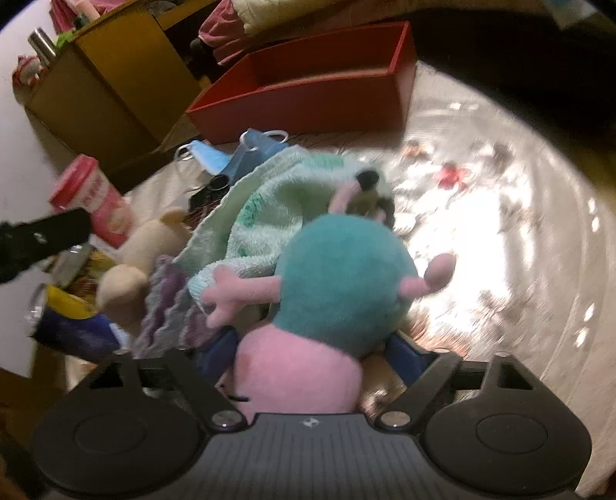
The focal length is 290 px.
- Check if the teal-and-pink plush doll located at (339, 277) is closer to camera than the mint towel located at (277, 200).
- Yep.
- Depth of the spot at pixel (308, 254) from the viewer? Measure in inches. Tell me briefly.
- About 5.0 in.
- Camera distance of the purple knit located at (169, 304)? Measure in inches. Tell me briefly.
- Somewhere near 7.2 in.
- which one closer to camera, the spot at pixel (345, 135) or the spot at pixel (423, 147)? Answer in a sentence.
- The spot at pixel (423, 147) is the nearer one.
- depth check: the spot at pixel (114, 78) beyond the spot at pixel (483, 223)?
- Yep.
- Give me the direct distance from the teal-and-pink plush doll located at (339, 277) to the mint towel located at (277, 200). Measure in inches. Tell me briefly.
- Roughly 2.9 in.
